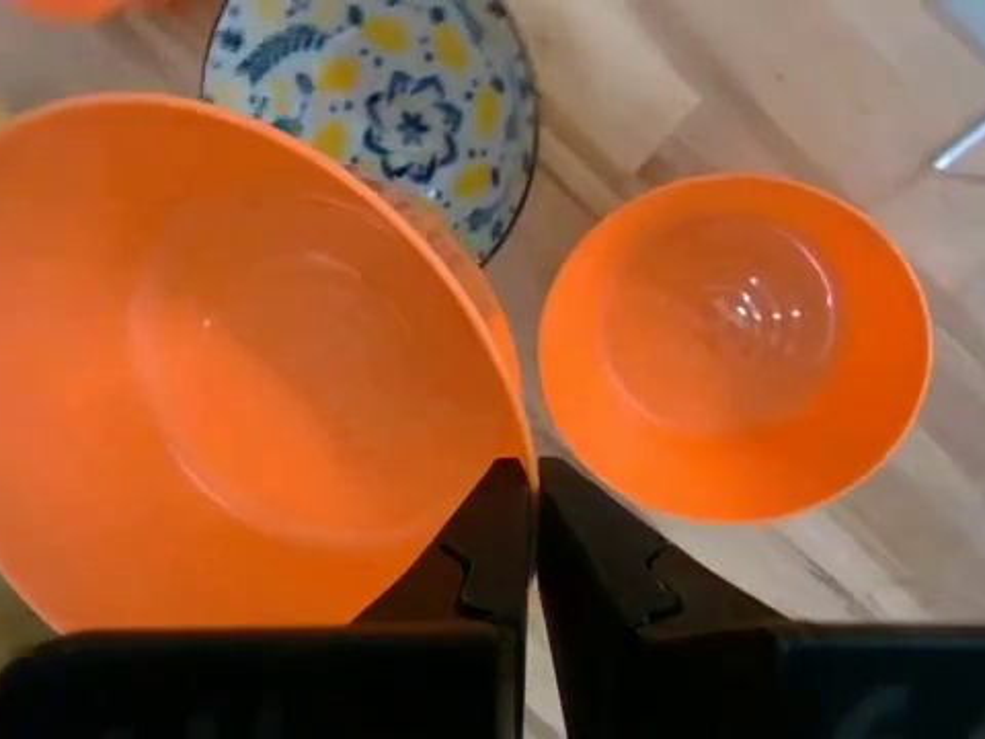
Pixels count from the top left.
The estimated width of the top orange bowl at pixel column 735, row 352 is 12 centimeters.
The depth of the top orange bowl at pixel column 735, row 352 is 25 centimeters.
